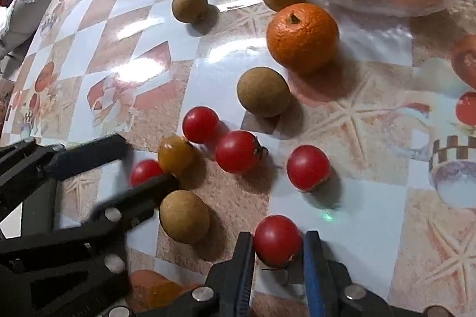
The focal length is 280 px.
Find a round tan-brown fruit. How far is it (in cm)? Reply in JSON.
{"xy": [264, 94], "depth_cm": 12.6}
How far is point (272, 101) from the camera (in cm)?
12.8
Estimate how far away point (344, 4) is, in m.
0.126
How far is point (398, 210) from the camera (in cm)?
12.0
